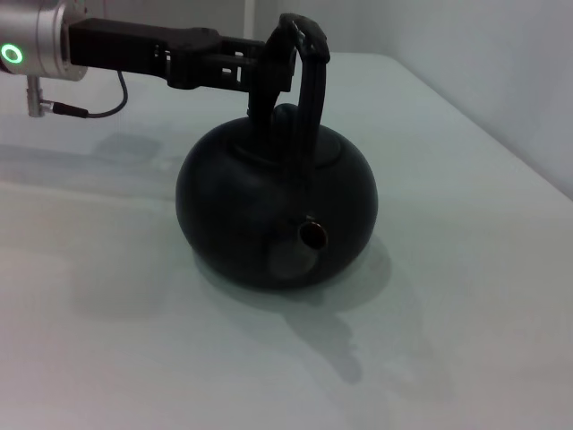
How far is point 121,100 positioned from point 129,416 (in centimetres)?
38.7

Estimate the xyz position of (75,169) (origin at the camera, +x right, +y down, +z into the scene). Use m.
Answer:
(-0.175, -0.038, 0.441)

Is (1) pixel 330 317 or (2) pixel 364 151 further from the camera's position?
(2) pixel 364 151

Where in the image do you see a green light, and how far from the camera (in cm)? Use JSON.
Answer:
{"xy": [10, 54], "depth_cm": 34.1}

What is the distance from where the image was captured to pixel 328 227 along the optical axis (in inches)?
11.96

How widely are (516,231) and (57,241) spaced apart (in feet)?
1.116

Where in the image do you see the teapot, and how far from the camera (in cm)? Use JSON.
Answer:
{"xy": [269, 216], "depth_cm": 29.2}

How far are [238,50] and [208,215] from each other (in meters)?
0.114

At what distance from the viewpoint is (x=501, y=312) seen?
350mm

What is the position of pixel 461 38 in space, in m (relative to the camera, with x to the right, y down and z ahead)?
(0.200, -0.211, 0.648)

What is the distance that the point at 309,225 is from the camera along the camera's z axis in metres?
0.255

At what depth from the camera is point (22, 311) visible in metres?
0.308

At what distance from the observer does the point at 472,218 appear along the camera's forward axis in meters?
0.443

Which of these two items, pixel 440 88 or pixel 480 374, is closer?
pixel 480 374

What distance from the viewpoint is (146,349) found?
29.5cm

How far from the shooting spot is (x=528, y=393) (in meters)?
0.297

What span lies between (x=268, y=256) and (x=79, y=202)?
0.183 m

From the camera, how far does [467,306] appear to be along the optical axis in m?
0.351

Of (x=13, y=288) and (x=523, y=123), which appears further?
(x=523, y=123)
